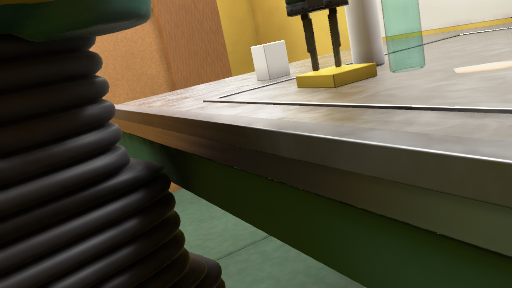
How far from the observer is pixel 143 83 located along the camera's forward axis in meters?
3.065

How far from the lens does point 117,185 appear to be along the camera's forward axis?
62.1cm

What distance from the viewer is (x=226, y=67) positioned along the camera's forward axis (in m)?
3.265

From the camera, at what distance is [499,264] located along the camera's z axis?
0.850 ft

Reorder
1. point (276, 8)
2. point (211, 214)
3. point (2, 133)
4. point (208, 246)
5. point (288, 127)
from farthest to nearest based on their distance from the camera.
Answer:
point (276, 8) > point (211, 214) > point (208, 246) > point (2, 133) > point (288, 127)

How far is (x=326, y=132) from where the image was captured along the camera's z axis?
0.325 m

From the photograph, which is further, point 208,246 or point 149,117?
point 208,246

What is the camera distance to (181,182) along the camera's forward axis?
79.2 cm

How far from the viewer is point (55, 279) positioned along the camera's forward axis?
0.580 m

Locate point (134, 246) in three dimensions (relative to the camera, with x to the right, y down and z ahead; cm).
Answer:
(-18.6, 15.7, 65.3)

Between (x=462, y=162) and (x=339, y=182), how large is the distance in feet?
0.447

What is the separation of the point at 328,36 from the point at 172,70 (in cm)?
133.7

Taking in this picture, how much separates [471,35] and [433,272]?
1145mm

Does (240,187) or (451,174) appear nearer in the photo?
(451,174)

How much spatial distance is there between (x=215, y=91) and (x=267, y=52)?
0.174 meters

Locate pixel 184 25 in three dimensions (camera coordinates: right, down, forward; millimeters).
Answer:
(-513, -851, 3069)

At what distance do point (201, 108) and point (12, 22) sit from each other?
0.416 m

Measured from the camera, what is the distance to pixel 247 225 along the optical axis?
2370mm

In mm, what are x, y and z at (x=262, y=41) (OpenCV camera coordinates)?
(67, -1060, 4422)

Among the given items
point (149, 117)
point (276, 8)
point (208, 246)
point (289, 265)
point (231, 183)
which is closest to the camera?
point (231, 183)

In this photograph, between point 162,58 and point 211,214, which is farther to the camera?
point 162,58

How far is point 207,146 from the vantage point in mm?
582

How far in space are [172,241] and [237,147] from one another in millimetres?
302
